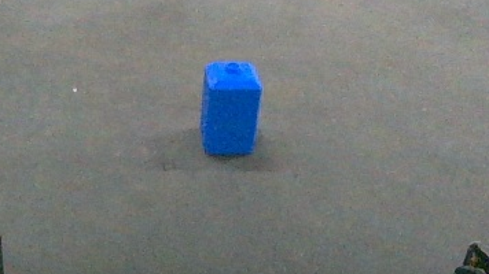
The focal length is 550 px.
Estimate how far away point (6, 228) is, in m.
0.412
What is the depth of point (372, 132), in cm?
55.2
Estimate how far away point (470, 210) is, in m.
0.456
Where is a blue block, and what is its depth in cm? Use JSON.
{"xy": [232, 85], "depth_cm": 47.4}
